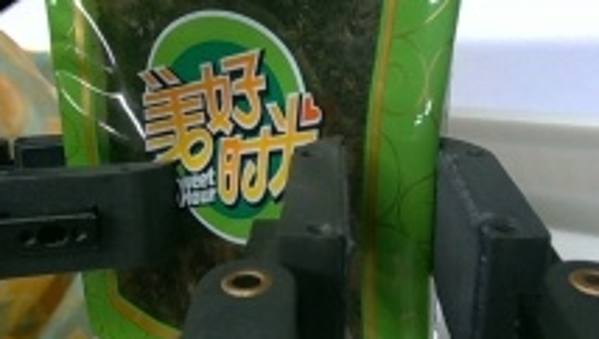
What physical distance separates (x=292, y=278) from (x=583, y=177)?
0.144 metres

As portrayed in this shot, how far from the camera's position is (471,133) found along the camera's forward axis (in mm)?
193

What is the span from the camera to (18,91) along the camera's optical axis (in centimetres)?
26.5

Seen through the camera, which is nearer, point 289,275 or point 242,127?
point 289,275

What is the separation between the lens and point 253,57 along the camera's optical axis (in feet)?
0.414

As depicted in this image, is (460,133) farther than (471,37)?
No

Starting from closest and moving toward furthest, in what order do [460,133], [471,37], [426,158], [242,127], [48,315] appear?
[426,158]
[242,127]
[460,133]
[48,315]
[471,37]

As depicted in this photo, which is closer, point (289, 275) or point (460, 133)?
point (289, 275)

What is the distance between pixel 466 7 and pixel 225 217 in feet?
0.622

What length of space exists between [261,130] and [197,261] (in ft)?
0.125

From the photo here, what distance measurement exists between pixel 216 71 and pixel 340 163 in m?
0.050

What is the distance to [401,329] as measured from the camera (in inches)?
4.04

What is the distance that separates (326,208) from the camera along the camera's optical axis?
80 mm

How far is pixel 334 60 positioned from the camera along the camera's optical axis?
114 millimetres

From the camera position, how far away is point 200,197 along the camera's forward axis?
0.140m

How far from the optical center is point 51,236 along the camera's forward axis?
0.138 m

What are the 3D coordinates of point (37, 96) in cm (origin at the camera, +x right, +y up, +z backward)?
(-11.4, 3.2, -27.2)

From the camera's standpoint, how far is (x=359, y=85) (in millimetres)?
111

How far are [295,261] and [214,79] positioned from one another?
2.75 inches

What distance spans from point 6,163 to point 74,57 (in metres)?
0.041

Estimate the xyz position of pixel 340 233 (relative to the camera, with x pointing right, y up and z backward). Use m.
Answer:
(0.005, -0.008, -0.073)

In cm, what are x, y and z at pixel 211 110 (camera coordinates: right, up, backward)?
(-1.9, 1.3, -13.5)

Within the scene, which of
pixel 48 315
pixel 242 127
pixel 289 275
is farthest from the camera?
pixel 48 315
